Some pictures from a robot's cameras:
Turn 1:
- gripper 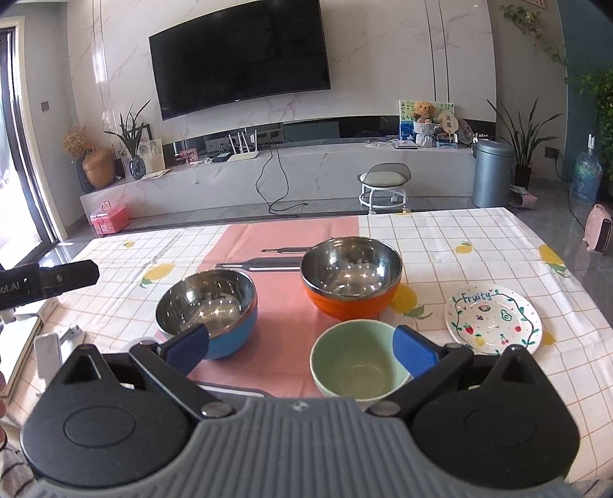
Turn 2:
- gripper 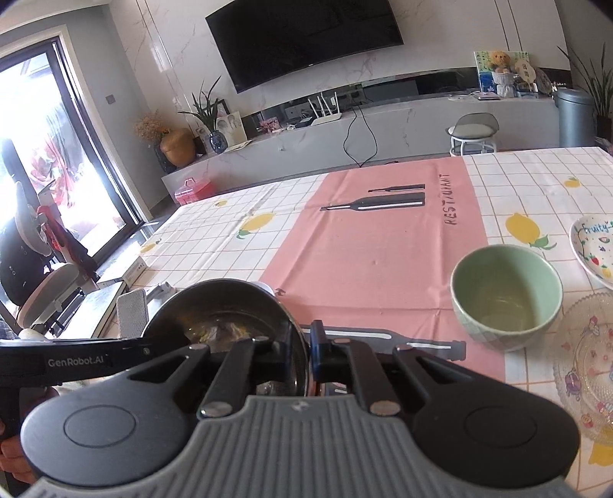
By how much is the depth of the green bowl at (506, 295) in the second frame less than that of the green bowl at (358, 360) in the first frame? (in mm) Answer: 77 mm
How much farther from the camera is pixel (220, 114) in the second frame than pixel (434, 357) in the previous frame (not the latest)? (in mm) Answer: 1963 mm
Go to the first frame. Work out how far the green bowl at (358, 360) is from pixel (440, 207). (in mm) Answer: Around 1500 mm
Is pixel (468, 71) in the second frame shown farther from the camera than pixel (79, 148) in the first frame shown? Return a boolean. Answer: False
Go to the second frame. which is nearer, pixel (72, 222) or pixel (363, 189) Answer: Pixel (363, 189)
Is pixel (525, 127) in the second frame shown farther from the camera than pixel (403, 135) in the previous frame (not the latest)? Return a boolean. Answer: False
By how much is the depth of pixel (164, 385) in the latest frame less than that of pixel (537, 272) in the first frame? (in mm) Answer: 310 mm
